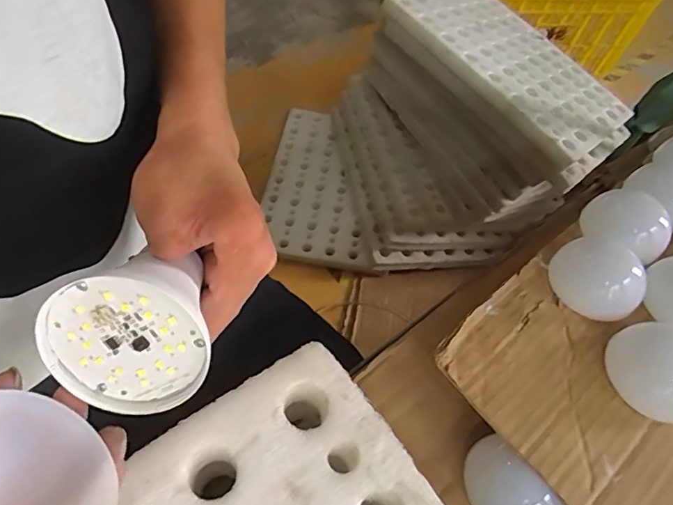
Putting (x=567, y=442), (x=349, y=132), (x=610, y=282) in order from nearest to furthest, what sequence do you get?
1. (x=567, y=442)
2. (x=610, y=282)
3. (x=349, y=132)

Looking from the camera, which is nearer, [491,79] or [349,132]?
[491,79]

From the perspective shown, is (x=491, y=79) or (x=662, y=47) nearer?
(x=491, y=79)

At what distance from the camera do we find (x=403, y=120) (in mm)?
1317

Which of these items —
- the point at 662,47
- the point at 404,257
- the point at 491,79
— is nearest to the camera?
the point at 491,79

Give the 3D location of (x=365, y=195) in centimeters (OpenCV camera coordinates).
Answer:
(7.9, -15.7, 134.1)

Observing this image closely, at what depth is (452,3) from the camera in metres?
1.192

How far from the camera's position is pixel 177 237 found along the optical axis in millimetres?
214

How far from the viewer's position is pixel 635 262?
1.260 ft

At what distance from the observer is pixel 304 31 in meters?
1.948

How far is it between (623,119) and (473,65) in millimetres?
452

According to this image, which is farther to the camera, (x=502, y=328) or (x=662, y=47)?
(x=662, y=47)

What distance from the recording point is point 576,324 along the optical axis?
0.378 metres

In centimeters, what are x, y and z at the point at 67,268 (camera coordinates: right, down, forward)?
(-14.0, 0.8, 25.8)

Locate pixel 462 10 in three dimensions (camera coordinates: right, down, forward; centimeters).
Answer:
(31.1, -59.9, 120.3)

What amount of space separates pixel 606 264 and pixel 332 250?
98.0 cm

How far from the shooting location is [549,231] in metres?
0.467

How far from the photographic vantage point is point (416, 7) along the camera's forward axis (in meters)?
1.185

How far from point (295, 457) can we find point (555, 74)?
3.967ft

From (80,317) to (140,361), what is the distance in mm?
30

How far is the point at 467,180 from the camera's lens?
3.963 ft

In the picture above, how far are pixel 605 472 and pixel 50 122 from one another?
371 millimetres

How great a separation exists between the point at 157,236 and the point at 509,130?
97.9 centimetres
